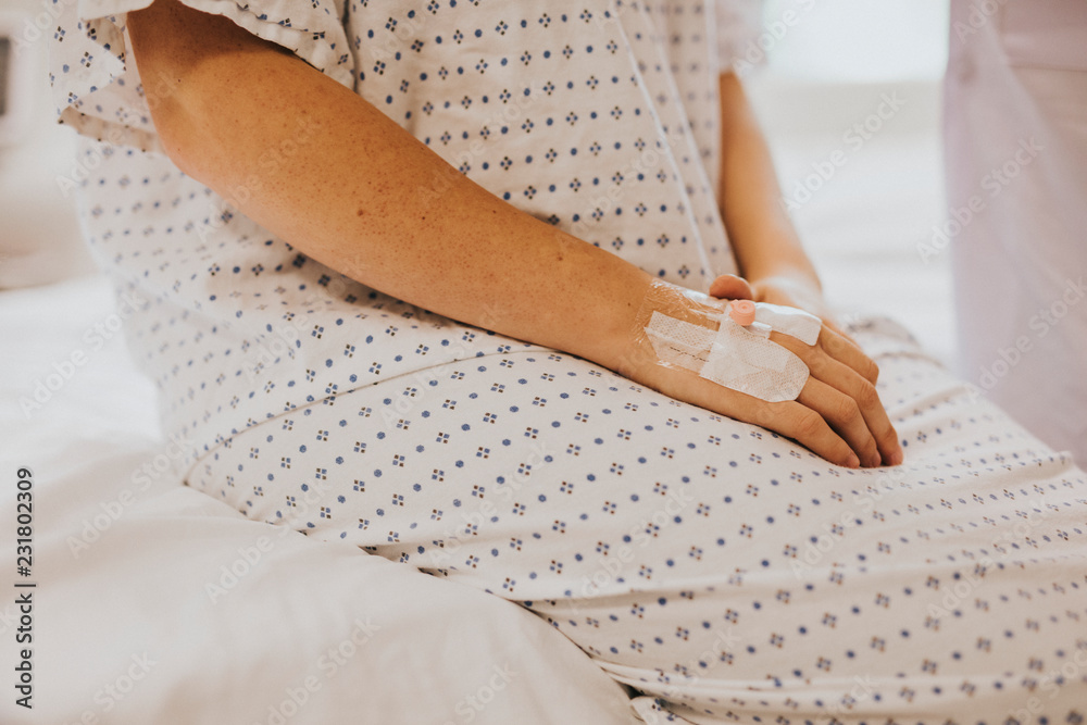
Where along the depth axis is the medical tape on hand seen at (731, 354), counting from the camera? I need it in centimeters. 48.5 centimeters
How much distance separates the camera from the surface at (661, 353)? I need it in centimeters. 49.2 centimeters
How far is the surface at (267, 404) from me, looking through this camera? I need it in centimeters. 48.3 centimeters
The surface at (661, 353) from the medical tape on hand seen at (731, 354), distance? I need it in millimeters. 41 millimeters
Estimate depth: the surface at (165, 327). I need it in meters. 0.565 meters
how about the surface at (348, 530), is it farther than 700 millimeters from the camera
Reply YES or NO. NO
